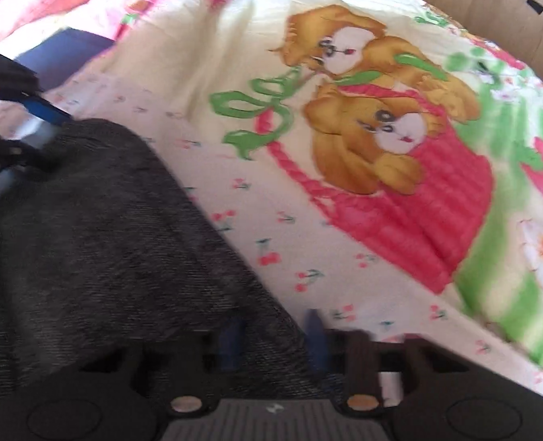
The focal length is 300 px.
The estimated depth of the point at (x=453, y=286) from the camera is 153 mm.
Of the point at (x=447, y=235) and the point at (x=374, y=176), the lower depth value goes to the point at (x=447, y=235).
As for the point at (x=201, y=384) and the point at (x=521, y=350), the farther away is the point at (x=521, y=350).
